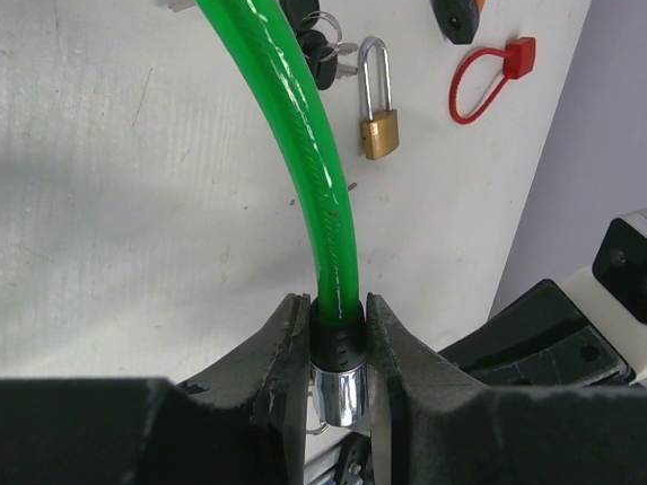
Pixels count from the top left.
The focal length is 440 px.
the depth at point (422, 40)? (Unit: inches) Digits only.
12.3
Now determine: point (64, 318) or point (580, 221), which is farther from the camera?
point (580, 221)
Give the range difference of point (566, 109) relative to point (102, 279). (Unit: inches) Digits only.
17.6
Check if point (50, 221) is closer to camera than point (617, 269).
yes
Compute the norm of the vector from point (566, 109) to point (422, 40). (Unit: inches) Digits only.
17.2
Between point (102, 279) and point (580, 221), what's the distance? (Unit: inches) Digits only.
25.9
